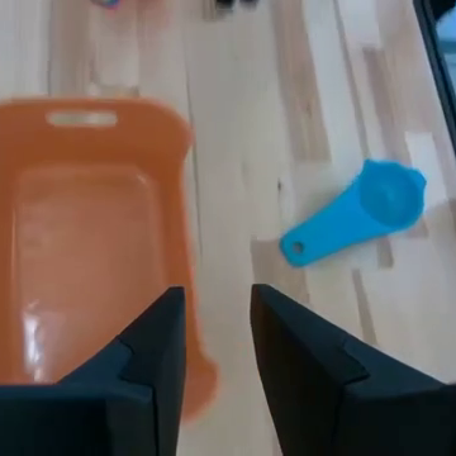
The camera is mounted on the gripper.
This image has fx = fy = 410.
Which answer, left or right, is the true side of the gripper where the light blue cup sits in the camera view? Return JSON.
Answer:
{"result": "right"}
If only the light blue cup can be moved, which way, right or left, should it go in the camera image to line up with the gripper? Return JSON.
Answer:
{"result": "left"}
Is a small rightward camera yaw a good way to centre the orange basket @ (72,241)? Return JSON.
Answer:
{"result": "no"}
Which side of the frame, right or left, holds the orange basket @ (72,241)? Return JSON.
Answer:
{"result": "left"}
